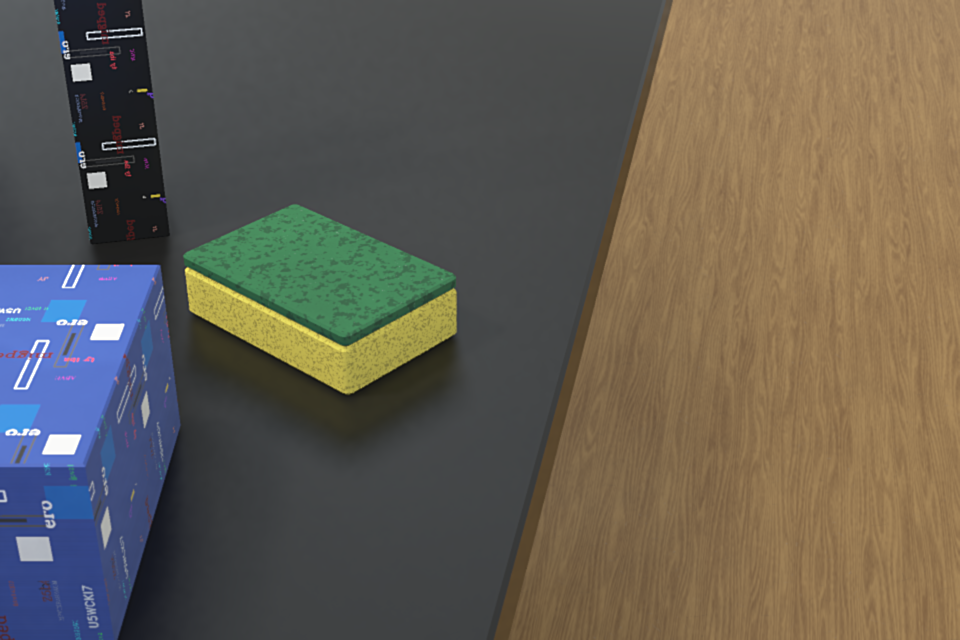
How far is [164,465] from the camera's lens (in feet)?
1.85

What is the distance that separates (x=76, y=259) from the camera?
713 millimetres

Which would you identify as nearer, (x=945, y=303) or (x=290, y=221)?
(x=290, y=221)

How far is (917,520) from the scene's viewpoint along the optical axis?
1565mm

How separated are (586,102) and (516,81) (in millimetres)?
51

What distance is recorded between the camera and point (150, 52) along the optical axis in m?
0.94

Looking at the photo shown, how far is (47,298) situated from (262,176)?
265mm

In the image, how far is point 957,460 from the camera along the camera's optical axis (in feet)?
5.43

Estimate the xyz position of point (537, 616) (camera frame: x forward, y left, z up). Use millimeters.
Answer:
(1441, -55, -282)

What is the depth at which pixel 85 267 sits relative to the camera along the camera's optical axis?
55.5 cm

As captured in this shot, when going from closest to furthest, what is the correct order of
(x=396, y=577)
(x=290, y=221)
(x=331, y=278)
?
(x=396, y=577) → (x=331, y=278) → (x=290, y=221)

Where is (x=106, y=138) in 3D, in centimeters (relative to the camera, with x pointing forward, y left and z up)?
(70.0, 17.2, 8.4)

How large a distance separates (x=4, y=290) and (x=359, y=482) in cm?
14.5

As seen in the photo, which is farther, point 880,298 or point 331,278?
point 880,298

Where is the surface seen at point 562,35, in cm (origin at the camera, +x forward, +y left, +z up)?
(96.6, -5.3, 18.1)

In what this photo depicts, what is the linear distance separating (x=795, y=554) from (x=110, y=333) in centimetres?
112.0

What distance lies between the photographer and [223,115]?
858mm

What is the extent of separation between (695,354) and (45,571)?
142.4 cm

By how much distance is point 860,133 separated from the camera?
240.0cm

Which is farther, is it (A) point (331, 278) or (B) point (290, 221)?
(B) point (290, 221)

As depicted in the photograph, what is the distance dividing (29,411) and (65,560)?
0.05 meters

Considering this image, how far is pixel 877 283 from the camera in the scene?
6.524 ft

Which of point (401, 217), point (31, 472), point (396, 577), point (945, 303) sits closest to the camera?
point (31, 472)
